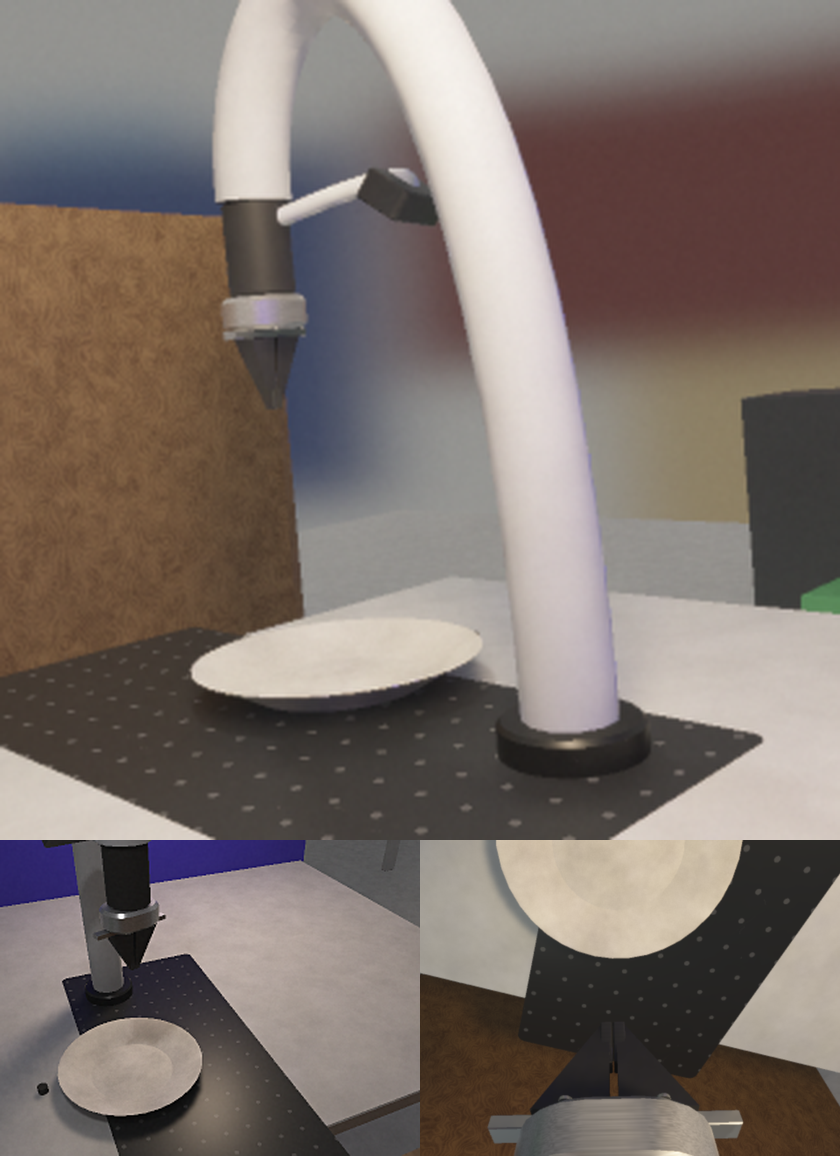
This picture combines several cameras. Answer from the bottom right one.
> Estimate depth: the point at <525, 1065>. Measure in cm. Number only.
70.8
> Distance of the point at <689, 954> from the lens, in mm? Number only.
394
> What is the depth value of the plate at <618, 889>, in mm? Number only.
340
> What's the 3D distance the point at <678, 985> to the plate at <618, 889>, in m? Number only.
0.144
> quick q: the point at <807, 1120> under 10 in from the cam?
No.
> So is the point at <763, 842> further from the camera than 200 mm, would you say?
Yes.
